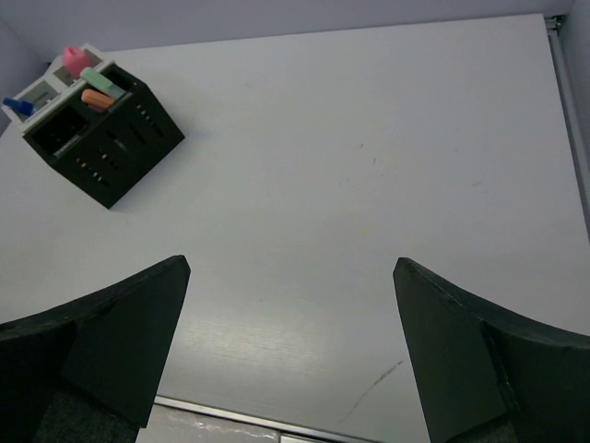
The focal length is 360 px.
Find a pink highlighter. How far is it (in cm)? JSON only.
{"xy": [75, 60], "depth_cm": 60.1}
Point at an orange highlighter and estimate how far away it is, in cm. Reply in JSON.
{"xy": [95, 99], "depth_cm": 57.2}
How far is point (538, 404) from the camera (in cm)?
6.0
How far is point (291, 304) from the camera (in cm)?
47.7
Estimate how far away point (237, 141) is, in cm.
63.5
